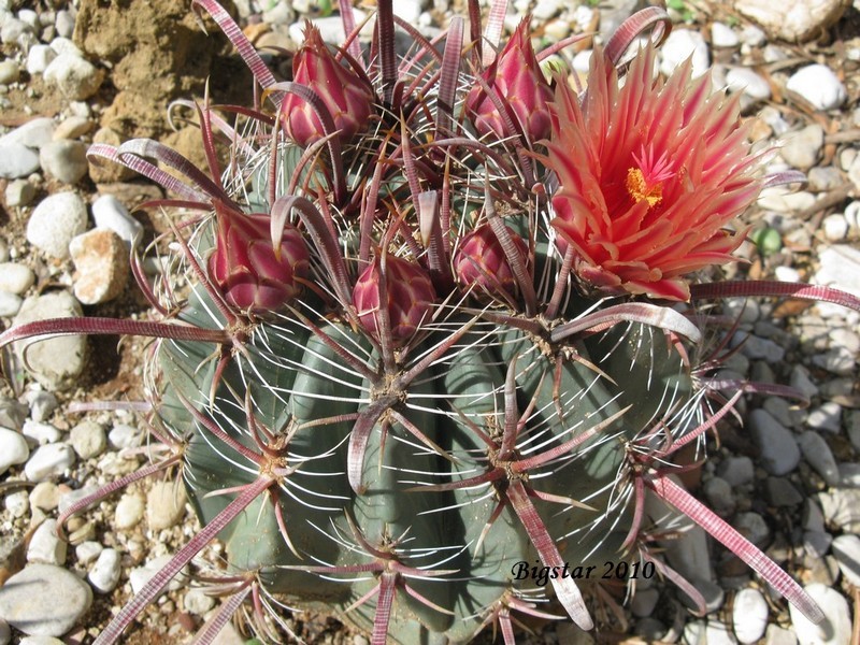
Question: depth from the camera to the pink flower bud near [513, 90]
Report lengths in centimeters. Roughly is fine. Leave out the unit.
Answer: 33

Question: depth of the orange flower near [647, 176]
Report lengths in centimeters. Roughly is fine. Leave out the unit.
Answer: 31

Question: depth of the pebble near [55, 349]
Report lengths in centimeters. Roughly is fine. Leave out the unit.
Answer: 43

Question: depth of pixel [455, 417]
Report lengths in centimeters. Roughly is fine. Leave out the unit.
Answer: 31

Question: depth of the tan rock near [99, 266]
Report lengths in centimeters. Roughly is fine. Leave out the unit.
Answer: 45

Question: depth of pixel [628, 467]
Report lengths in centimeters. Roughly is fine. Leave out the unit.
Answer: 33

